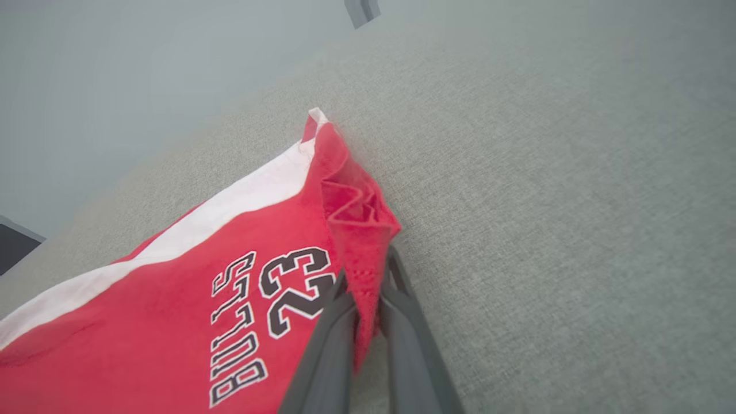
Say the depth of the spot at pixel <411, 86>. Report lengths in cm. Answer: 19.4
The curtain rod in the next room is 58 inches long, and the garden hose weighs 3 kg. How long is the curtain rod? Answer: The curtain rod is 58 inches long.
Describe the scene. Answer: A red piece of clothing with a white band and the text "BULLS 23" lies on a grey, fabric-like surface. Gripper fingers reach in from the bottom of the view, and part of the red cloth is bunched up at them.
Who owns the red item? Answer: Can't tell from the photo.
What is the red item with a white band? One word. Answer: Clothing
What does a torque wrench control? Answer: How tightly a fastener is turned.
